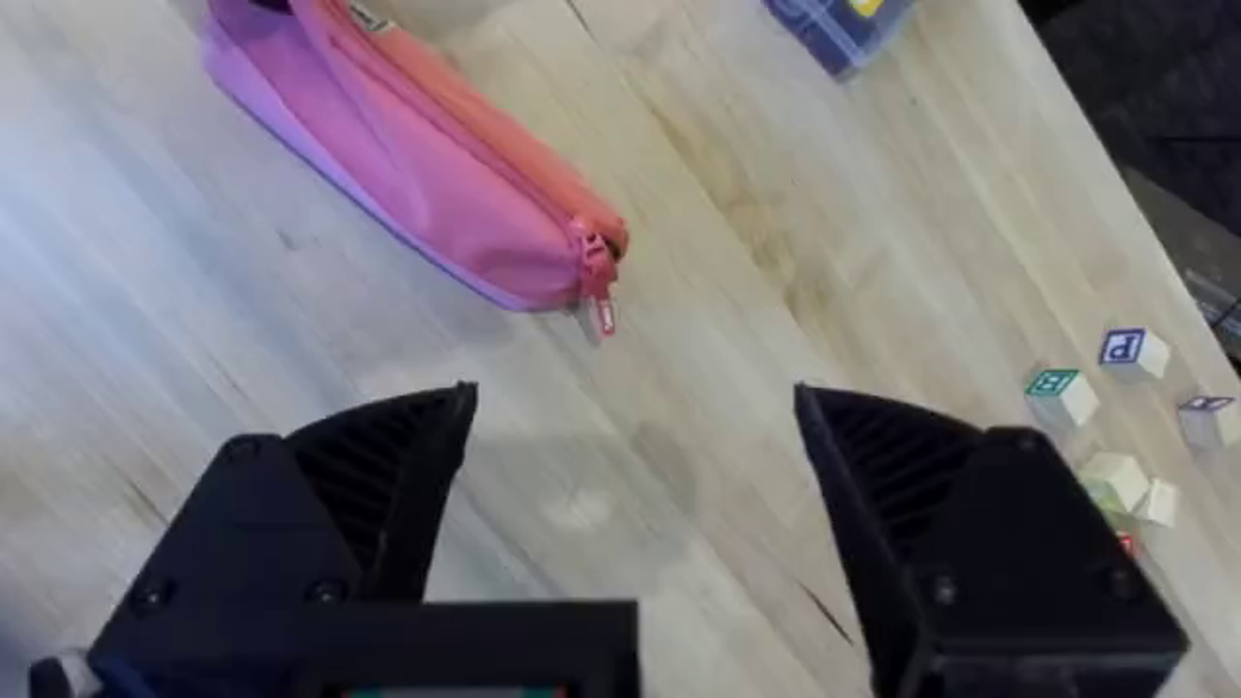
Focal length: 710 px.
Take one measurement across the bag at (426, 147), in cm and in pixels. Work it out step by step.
Actual size ≈ 7.8 cm
Opposite edges: (372, 214), (474, 90)
Size in the image = sqrt((474 - 372)^2 + (214 - 90)^2) = 161 px
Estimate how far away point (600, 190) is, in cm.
42.0
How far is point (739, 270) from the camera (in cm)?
44.9
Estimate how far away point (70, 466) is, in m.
0.325
